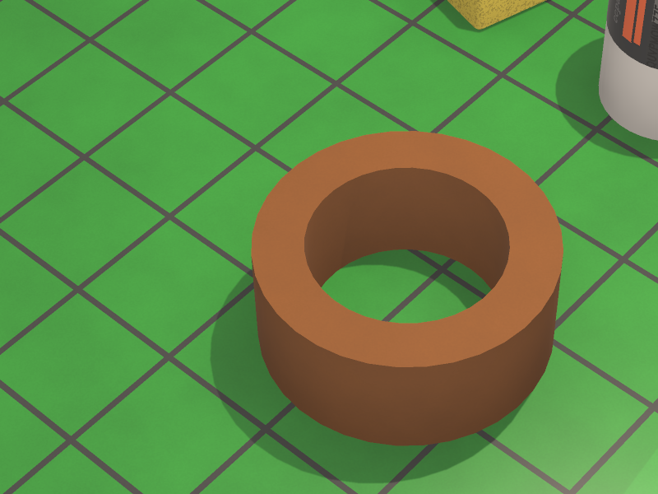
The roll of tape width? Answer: Somewhere near 4.3in.
